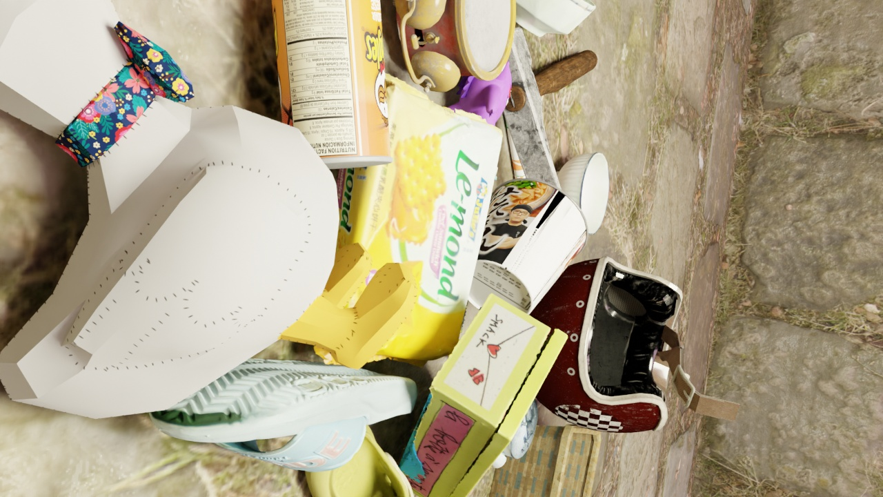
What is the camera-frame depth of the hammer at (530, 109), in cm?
82.7
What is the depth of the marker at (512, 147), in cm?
79.4
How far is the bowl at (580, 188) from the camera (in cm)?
91.6
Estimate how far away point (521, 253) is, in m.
0.638
